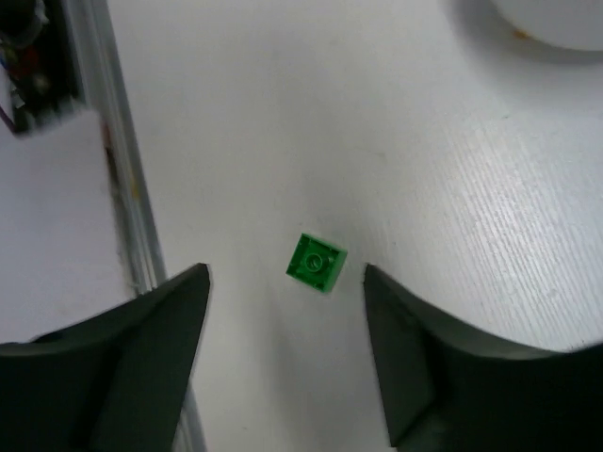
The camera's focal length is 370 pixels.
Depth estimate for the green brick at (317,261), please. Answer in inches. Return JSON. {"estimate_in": 10.3}
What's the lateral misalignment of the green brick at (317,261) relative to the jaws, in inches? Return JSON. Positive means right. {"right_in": 0.7}
